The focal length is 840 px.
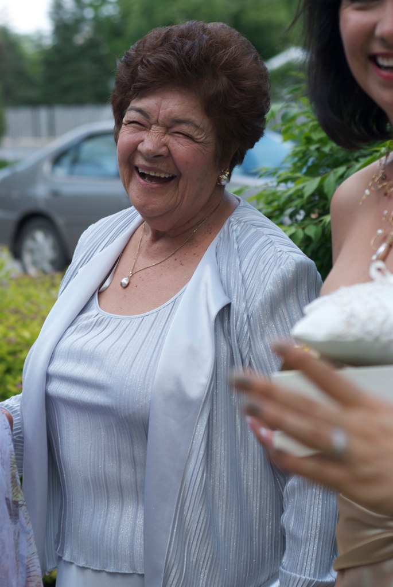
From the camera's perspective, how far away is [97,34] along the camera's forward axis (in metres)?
42.8

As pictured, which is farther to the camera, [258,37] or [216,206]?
[258,37]

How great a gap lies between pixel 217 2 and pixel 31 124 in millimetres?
12015

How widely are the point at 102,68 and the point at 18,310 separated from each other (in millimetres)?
40502

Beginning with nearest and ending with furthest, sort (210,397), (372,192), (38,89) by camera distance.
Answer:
1. (372,192)
2. (210,397)
3. (38,89)

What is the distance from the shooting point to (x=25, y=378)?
243 centimetres

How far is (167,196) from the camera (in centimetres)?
236

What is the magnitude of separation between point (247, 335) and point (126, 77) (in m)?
0.86

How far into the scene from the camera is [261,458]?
2.17 m

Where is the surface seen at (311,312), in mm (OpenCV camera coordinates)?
(159, 27, 1160)

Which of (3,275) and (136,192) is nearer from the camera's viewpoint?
(136,192)

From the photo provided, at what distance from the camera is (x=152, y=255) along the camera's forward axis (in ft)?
8.30

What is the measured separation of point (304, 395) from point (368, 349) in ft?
0.59

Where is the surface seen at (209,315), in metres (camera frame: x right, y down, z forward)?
(0.03, 0.06, 2.16)

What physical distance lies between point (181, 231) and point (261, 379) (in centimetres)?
152

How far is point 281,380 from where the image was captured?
104 cm

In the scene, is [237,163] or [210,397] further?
[237,163]

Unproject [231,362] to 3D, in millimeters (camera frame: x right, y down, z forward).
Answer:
(90, 176, 2160)

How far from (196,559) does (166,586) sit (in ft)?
0.33

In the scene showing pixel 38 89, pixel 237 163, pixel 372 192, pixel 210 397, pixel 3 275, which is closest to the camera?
pixel 372 192

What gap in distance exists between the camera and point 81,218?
32.1 feet

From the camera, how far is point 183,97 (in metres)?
2.33

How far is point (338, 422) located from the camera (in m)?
0.97
